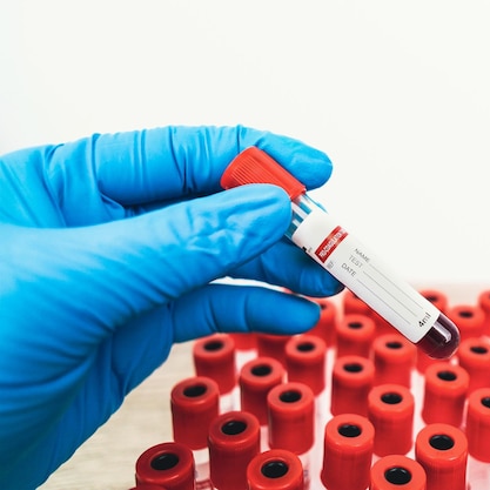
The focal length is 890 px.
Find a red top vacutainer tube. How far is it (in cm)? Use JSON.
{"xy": [348, 257], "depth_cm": 24.0}
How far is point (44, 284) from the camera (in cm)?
21.7
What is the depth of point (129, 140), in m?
0.261
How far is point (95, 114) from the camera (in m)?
0.346
